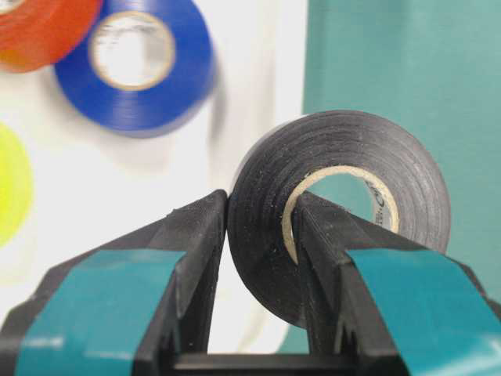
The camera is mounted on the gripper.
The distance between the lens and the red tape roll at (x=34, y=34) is 204 millimeters.
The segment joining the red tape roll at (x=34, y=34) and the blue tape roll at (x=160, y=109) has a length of 59 millimeters.
